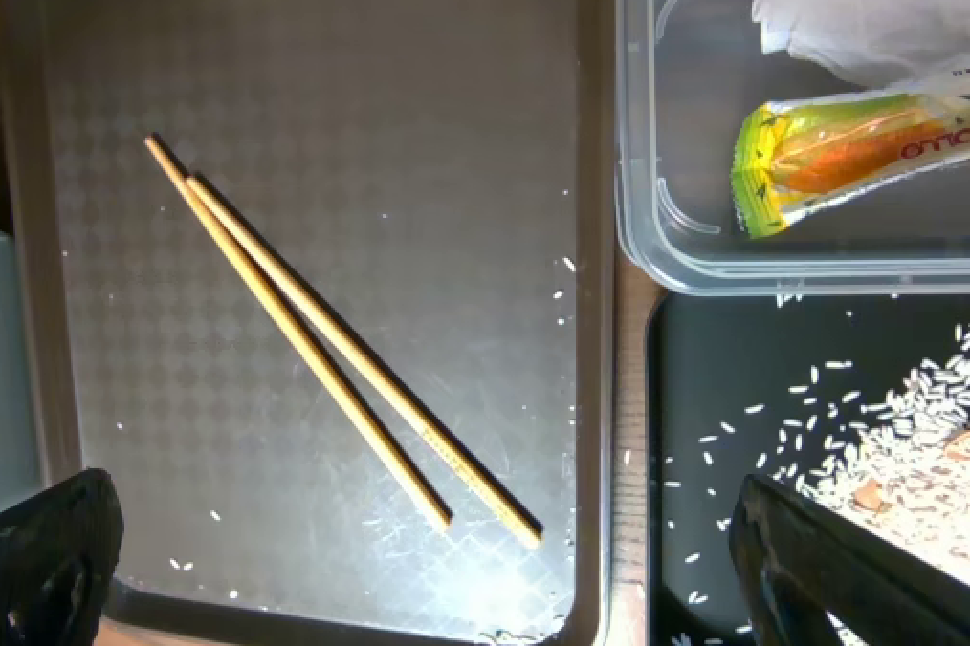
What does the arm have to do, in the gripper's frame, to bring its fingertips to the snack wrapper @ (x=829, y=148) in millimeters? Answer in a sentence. Move the gripper 145 mm right, 30 mm up and 150 mm forward.
